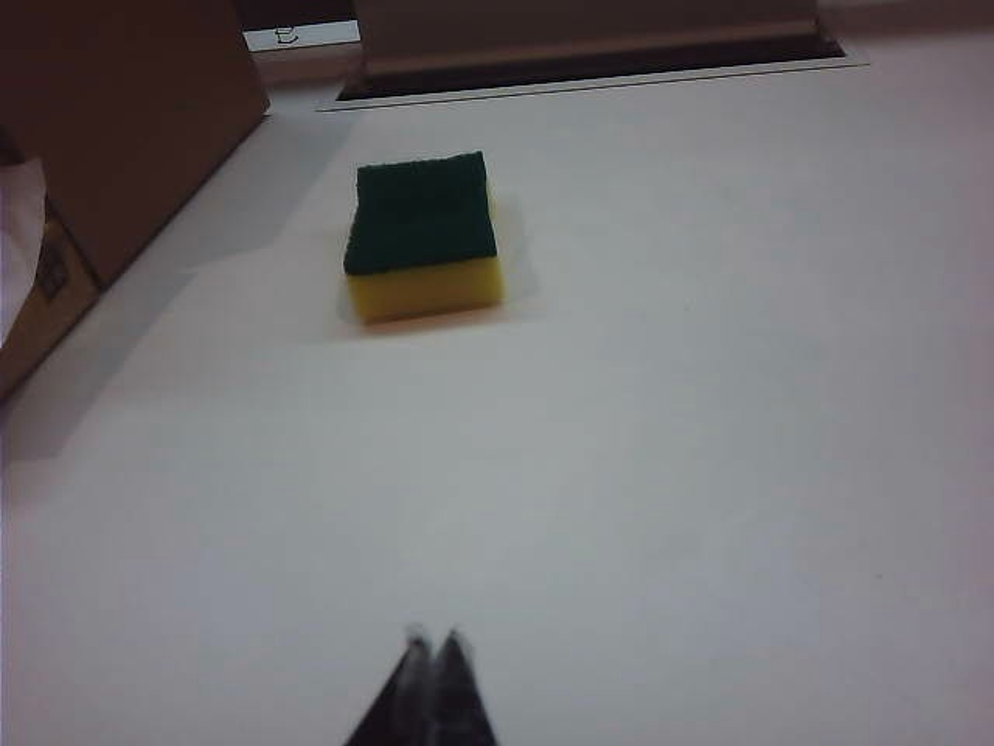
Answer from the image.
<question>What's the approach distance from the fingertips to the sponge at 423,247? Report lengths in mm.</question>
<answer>Around 240 millimeters to go.</answer>
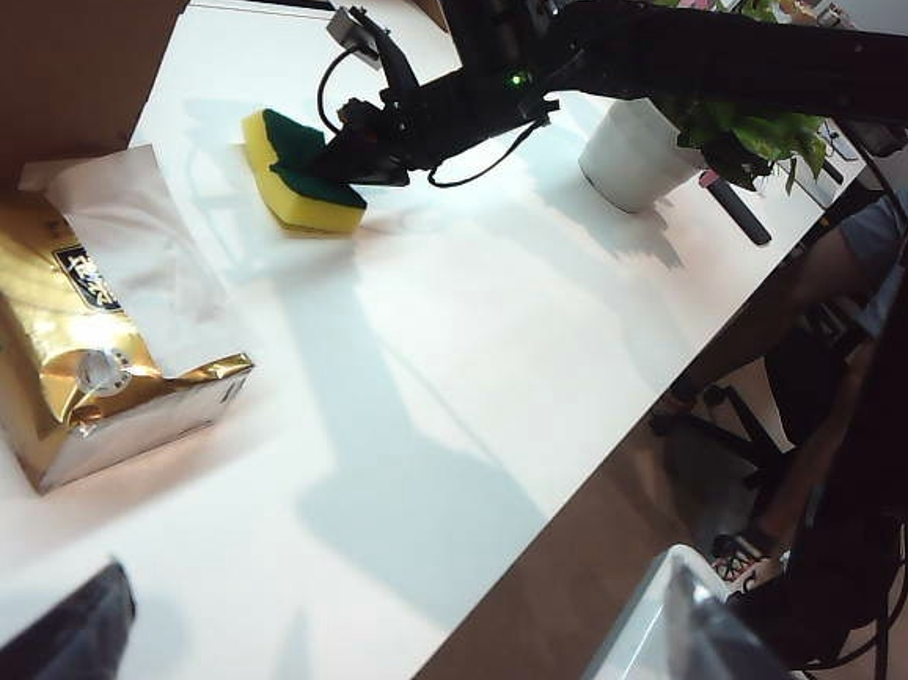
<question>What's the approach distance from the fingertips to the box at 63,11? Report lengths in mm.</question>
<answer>Around 254 millimeters to go.</answer>
